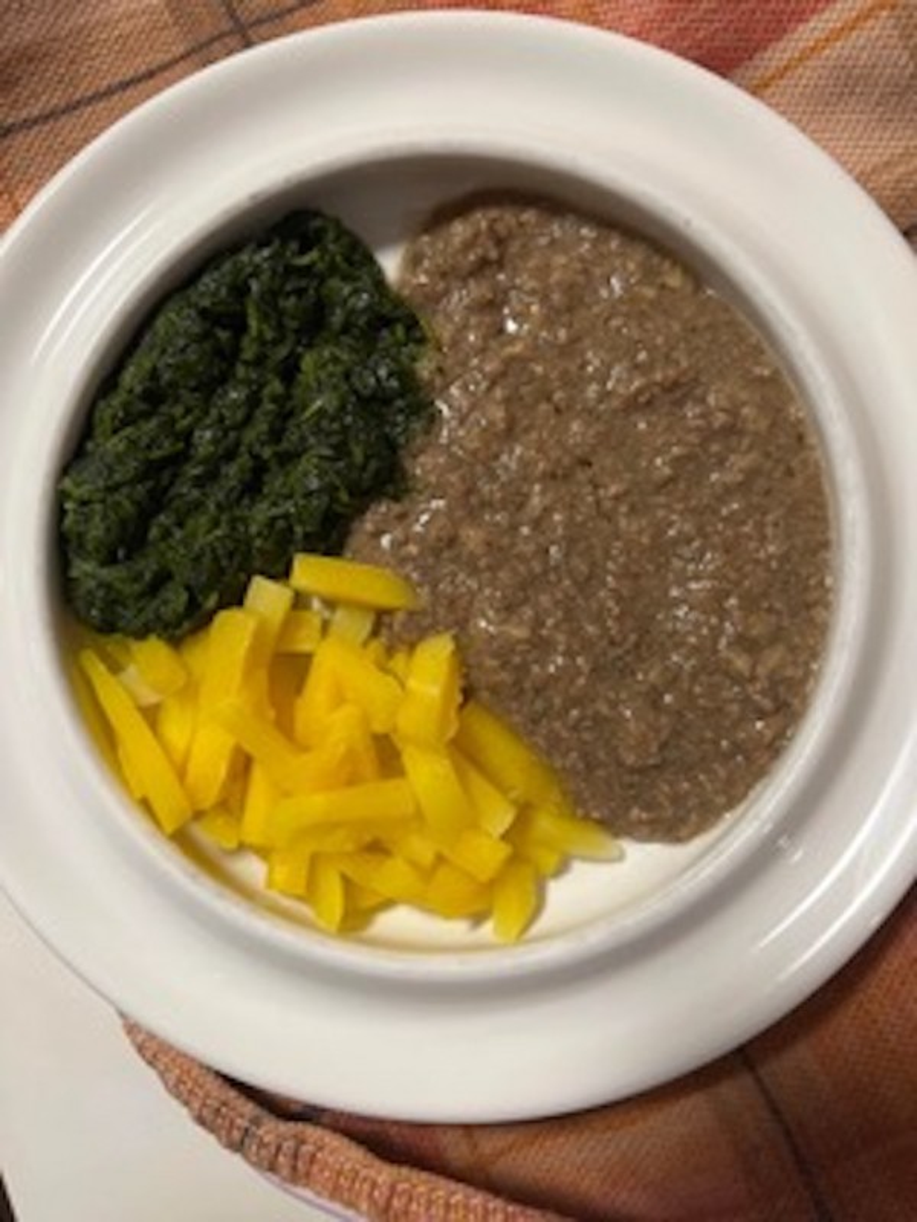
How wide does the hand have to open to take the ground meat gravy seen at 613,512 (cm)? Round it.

9cm

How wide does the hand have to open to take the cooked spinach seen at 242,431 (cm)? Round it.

5cm

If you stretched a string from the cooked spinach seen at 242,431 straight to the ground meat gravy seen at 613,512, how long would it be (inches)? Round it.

3in

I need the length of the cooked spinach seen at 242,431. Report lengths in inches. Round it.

4in

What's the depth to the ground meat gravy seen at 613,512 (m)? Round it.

0.56m

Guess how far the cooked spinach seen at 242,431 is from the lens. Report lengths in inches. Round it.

22in

